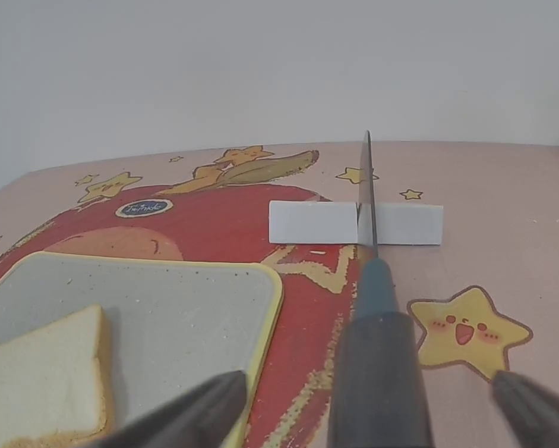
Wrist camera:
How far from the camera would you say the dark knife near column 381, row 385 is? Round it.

about 0.06 m

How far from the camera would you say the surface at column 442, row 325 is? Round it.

about 0.13 m

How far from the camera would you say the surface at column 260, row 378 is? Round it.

about 0.13 m

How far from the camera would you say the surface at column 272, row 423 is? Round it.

about 0.11 m

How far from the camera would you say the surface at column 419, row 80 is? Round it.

about 0.33 m

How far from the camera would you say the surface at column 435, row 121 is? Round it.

about 0.35 m

